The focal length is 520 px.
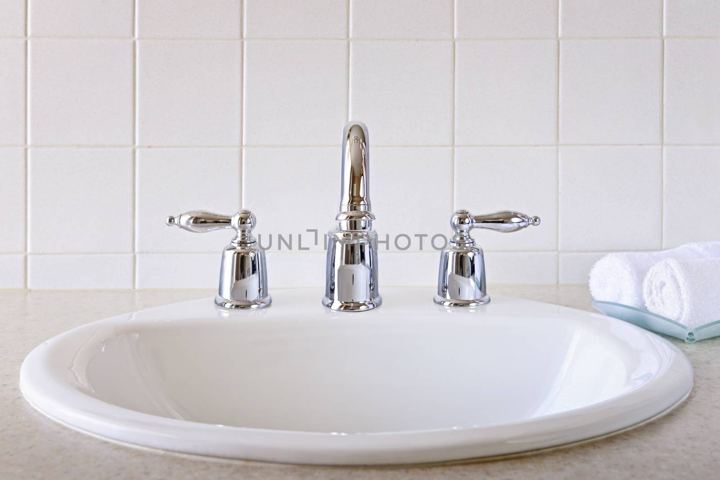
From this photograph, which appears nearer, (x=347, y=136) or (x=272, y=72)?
(x=347, y=136)

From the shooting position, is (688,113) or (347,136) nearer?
(347,136)

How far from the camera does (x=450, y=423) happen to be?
565 millimetres

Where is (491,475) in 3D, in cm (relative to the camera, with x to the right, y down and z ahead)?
(7, 13, 28)

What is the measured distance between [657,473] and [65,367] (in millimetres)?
440

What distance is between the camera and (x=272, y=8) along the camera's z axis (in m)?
0.81

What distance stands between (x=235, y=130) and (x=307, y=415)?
1.52ft

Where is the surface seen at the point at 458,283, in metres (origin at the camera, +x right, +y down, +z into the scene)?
(0.13, 0.06, 0.66)

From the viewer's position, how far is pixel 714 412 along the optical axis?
37 centimetres

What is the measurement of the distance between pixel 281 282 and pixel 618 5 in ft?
2.26

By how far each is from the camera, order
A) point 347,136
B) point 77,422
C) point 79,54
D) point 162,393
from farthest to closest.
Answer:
point 79,54, point 347,136, point 162,393, point 77,422

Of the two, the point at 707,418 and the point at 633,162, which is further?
the point at 633,162

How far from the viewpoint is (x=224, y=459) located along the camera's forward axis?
296mm

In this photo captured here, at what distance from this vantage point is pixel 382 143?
82 centimetres

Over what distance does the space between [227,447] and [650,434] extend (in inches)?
10.4

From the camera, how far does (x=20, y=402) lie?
0.39m

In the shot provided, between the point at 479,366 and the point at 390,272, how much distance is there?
259 mm

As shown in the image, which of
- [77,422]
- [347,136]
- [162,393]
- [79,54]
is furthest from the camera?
[79,54]

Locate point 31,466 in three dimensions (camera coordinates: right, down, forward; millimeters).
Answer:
(-184, 127, 292)

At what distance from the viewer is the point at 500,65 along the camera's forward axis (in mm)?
818

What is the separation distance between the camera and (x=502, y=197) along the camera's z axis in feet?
2.70

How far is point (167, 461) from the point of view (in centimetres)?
29

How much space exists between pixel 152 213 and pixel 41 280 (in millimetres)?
203
